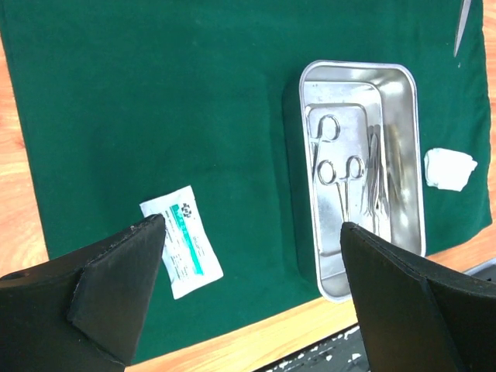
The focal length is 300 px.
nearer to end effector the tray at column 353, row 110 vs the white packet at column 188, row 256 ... the white packet
